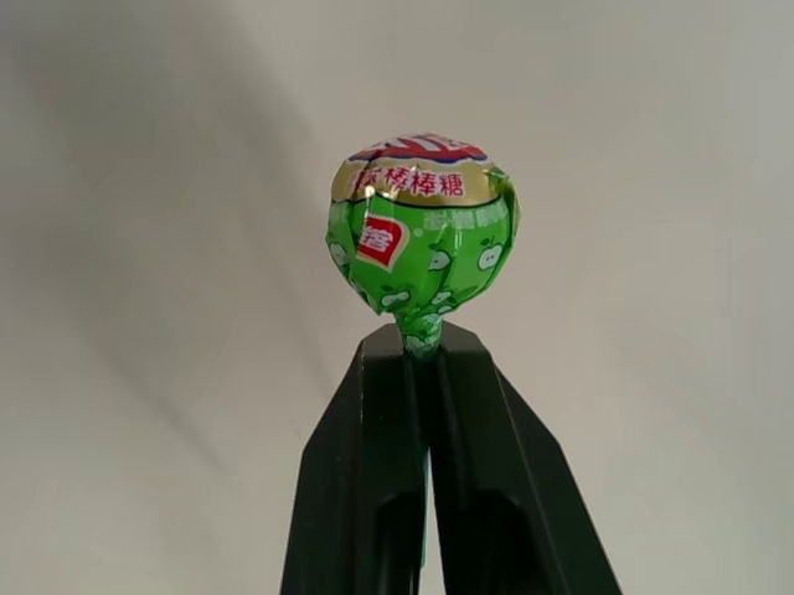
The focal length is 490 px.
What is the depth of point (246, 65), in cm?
13.7
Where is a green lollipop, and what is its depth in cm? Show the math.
Position in the image: (422, 236)
Edges: (351, 155), (486, 289)
Apparent span = √((486 - 351)² + (289 - 155)²) = 190 px
Actual span ≈ 2.9 cm
Depth = focal length · actual span / apparent span = 490 · 2.9 / 190 = 7.5 cm
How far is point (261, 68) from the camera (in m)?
0.137
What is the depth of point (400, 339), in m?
0.085
